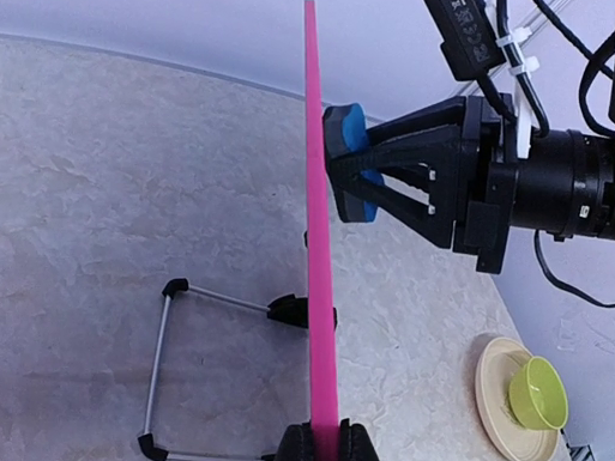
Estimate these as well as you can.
Identify whichever of the point at [512, 248] and the point at [134, 271] lies farther from the camera.
the point at [512, 248]
Check whether the distance from the camera to the point at [66, 356] exceeds 10 cm. Reply YES or NO.
YES
Next, the distance between the point at [176, 332] and the point at [66, 356].
9.6 cm
Find the distance between the point at [162, 358] and the camera.
31.7 cm
